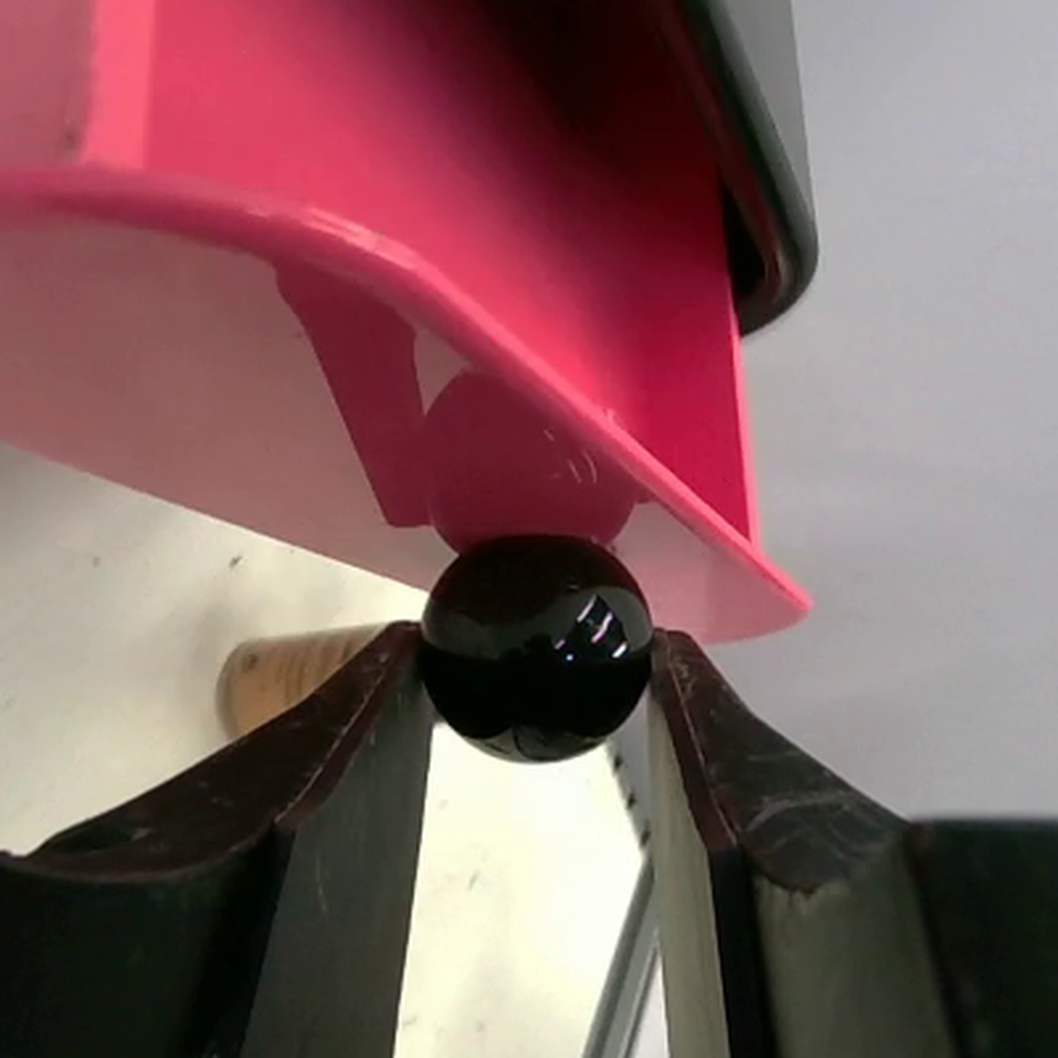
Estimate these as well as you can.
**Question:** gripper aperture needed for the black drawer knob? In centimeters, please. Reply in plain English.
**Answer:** Roughly 2.9 centimetres.

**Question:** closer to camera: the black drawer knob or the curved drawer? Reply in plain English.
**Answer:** Going with the curved drawer.

